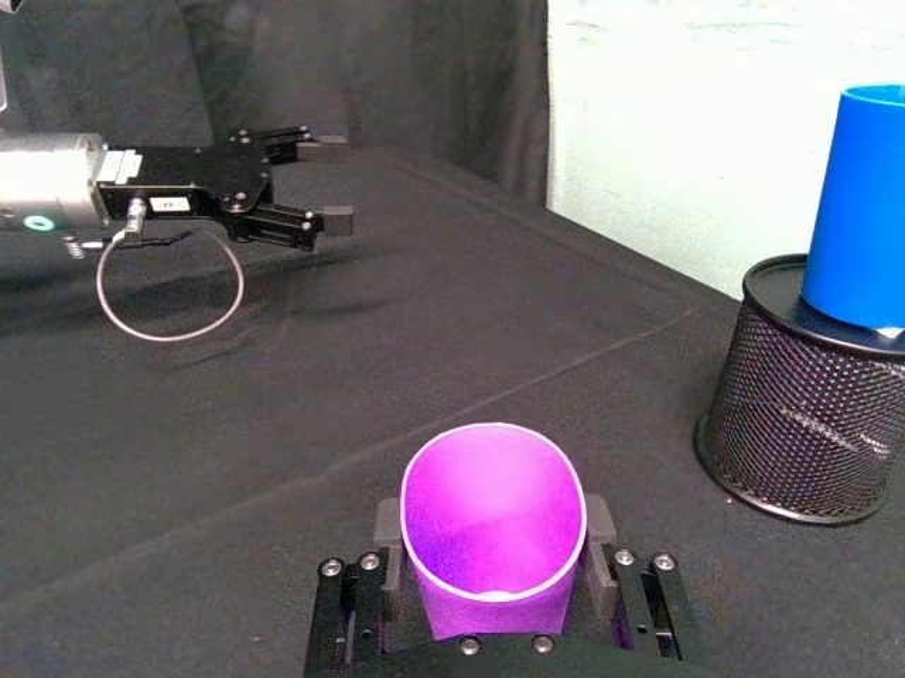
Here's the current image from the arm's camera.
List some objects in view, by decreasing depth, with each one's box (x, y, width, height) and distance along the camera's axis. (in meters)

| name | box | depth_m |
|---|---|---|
| black mesh pen holder | [694, 256, 211, 269] | 0.232 |
| blue cup | [803, 83, 102, 246] | 0.212 |

